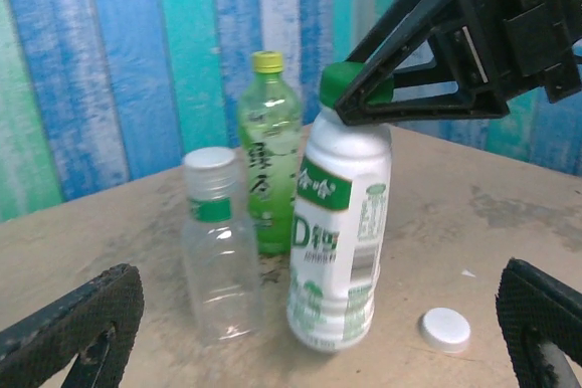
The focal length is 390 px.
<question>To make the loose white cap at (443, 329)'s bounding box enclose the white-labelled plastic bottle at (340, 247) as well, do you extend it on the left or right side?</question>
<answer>left</answer>
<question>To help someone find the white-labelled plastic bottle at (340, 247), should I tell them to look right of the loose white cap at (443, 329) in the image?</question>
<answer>no</answer>
